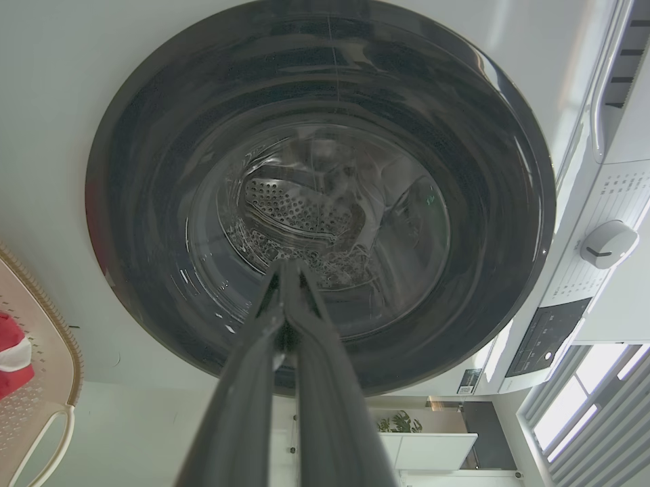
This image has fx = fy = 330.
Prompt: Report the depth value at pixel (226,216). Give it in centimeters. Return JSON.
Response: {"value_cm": 39.2}

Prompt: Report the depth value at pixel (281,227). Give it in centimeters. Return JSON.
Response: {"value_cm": 41.8}

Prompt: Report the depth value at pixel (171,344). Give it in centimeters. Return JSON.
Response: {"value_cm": 42.8}

